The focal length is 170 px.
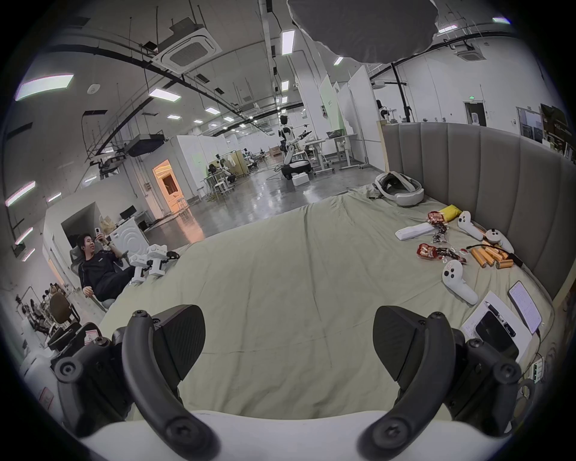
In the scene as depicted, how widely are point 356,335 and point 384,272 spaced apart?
198 millimetres

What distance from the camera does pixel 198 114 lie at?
5696 millimetres

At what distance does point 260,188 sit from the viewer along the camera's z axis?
14.251ft

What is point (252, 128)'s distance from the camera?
6230 mm

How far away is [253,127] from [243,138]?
0.647 m

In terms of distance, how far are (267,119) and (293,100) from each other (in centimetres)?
138.7

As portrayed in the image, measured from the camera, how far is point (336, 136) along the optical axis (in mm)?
3182

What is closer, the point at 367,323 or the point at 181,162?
the point at 367,323

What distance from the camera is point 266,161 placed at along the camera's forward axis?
6463 mm

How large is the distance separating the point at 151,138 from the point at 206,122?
2.518 meters

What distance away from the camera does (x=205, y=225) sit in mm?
3292

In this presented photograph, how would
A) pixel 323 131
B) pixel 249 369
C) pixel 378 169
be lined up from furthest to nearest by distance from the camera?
pixel 323 131, pixel 378 169, pixel 249 369

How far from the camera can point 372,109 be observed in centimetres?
193.8

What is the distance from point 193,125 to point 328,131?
5.775 metres

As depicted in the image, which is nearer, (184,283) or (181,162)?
(184,283)

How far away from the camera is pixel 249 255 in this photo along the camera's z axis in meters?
0.711

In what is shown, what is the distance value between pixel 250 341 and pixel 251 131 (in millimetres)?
7574

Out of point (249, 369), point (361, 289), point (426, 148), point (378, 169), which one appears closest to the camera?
point (249, 369)

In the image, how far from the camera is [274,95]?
19.004 ft

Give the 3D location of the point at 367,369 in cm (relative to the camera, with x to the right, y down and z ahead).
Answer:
(15.0, 26.1, 22.8)

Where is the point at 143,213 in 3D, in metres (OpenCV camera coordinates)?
(-6.022, -0.740, 5.437)

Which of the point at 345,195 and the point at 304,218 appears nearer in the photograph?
the point at 304,218

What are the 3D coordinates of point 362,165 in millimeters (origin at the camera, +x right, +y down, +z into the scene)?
(1531, -1332, 3123)
